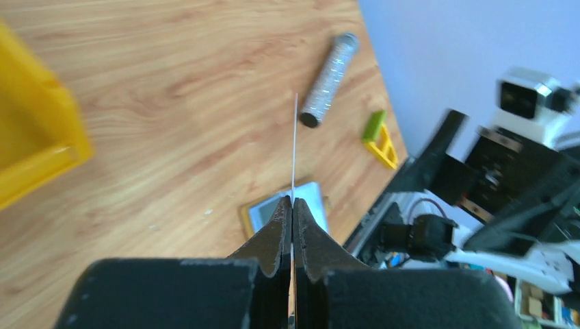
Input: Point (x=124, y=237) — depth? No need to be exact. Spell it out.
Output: thirty centimetres
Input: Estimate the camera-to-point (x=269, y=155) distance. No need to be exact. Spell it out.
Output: forty-six centimetres
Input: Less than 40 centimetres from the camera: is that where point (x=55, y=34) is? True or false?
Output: true
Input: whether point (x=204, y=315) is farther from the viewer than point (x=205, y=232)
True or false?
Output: false
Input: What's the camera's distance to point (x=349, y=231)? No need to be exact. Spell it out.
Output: fifty-nine centimetres
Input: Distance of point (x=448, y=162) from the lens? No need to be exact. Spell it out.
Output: thirty-four centimetres
